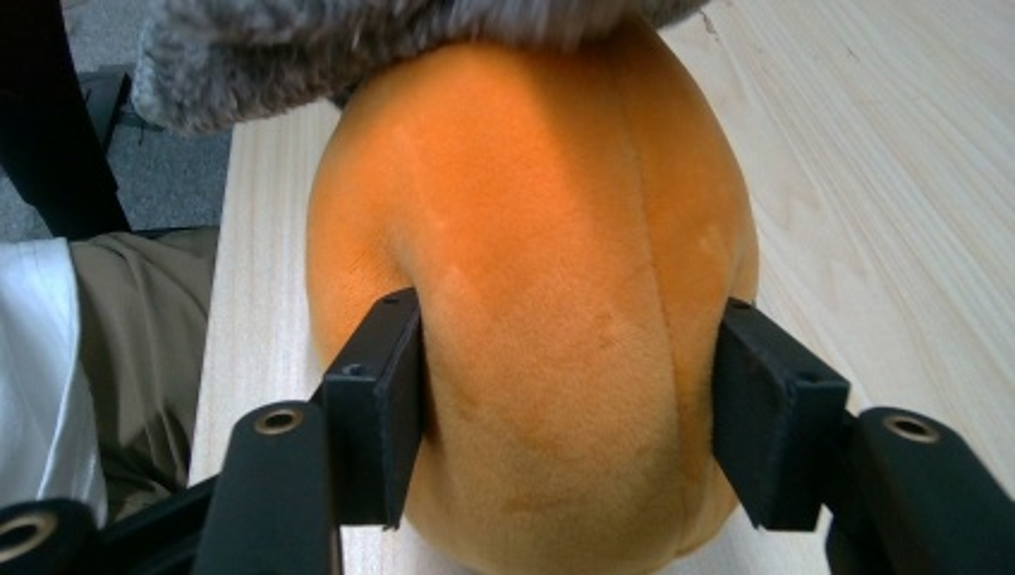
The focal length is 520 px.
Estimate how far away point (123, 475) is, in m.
0.249
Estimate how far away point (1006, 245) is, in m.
0.234
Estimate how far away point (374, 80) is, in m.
0.091
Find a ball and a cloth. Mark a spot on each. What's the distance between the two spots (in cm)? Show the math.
Ball: at (539, 324), depth ≈ 7.4 cm
Cloth: at (396, 41), depth ≈ 8.4 cm
Difference across the image ≈ 5.1 cm
Depth difference = 8.4 - 7.4 = 1.0 cm
Distance = sqrt(difference across the image^2 + depth difference^2) = sqrt(5.1^2 + 1.0^2) = 5.2 cm
